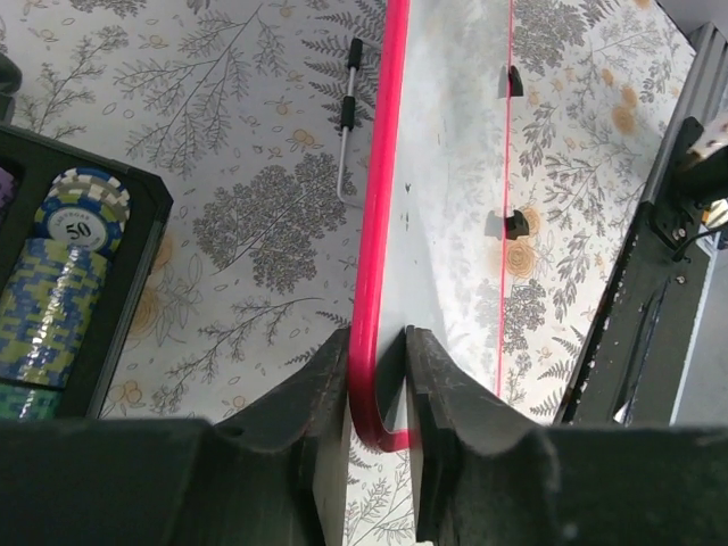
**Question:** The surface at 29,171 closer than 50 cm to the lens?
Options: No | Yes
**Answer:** Yes

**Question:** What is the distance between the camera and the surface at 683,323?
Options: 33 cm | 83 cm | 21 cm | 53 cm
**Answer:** 53 cm

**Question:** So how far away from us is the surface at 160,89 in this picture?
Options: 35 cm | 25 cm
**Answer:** 35 cm

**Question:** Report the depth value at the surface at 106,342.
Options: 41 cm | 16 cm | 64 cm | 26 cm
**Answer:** 26 cm

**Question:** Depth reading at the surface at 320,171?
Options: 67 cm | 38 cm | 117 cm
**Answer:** 38 cm

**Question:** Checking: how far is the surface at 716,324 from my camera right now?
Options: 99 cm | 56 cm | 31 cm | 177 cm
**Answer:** 56 cm

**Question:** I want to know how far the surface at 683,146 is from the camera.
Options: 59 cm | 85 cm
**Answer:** 59 cm

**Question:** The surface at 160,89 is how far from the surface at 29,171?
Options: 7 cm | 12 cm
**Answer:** 12 cm

